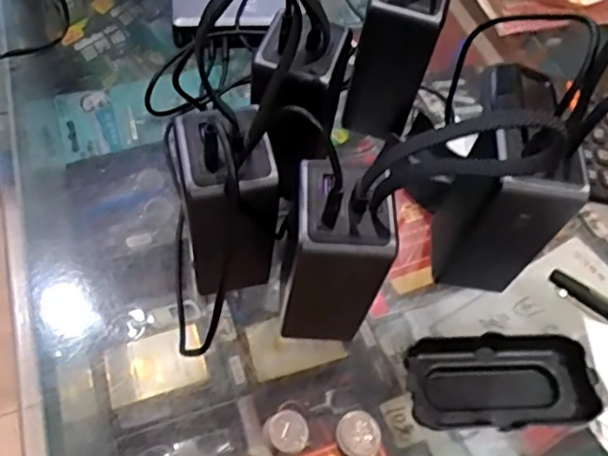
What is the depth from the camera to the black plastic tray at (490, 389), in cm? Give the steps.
Edges: (407, 383), (594, 383)
True size across the view ≈ 11.3 cm
Size in pixels = 594 − 407 = 187 px
Focal length ≈ 590 px
Distance from the camera = focal length × true size ÷ size in pixels = 590 × 11.3 ÷ 187 = 35.7 cm
